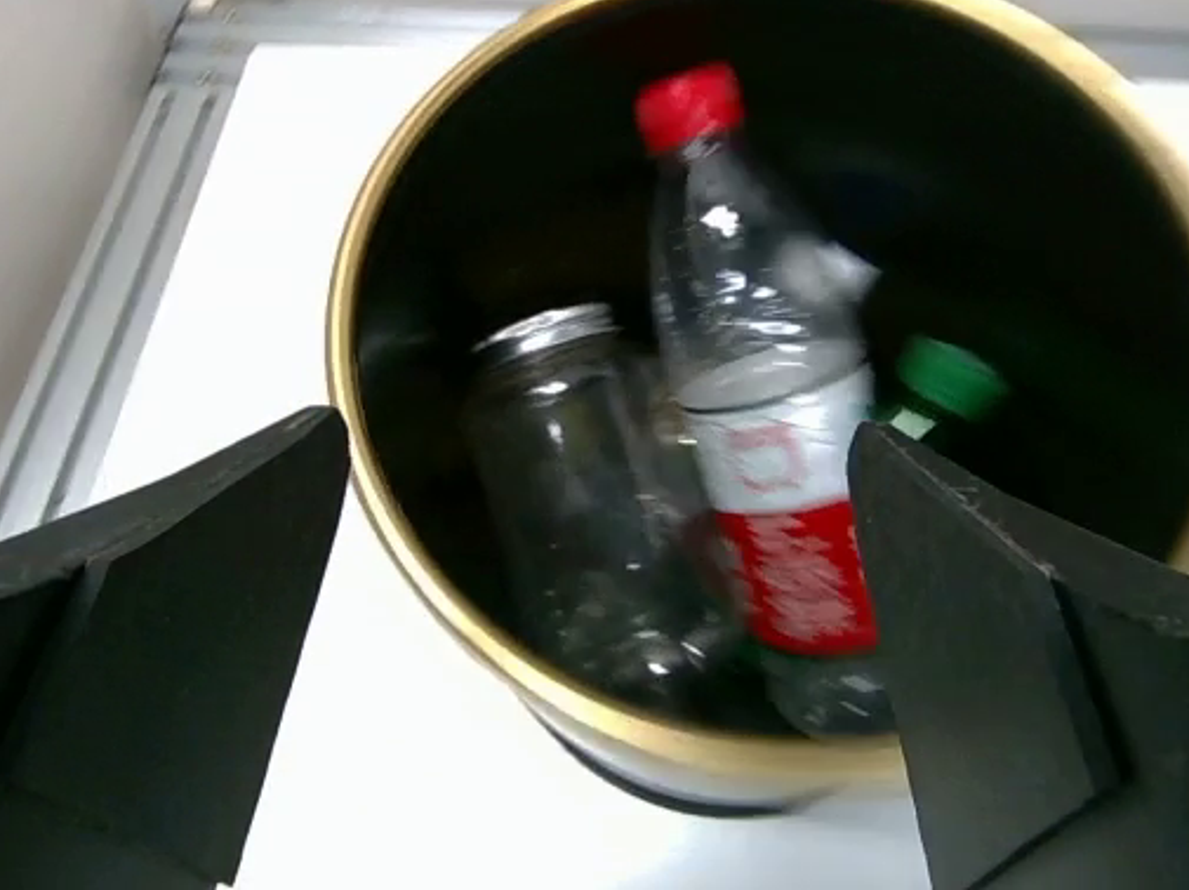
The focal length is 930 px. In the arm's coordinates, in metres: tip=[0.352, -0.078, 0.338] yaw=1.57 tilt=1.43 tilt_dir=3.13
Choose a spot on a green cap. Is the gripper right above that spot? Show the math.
Green cap: pixel (954, 377)
Going straight down, the gripper lands at: (600, 728)
Gap right in the image ≈ 0.129 m
Gap up in the image ≈ 0.098 m
Image right, in the arm's axes = (cos(yaw), sin(yaw)) = (cos(1.57), sin(1.57)) = (0.001, 1.000)
Image up, in the arm's axes = (-sin(yaw), cos(yaw)) = (-1.000, 0.001)
Move = gap right × image right + gap up × image up = 0.129 × (0.001, 1.000) + 0.098 × (-1.000, 0.001) = (-0.098, 0.129) m
Goal = tip + move = (0.352, -0.078) + (-0.098, 0.129) = (0.254, 0.051) m
Length of the move = √((-0.098)² + 0.129²) = 0.162 m
Lined up (within 0.02 m)? 0.162 ≥ 0.02, so no
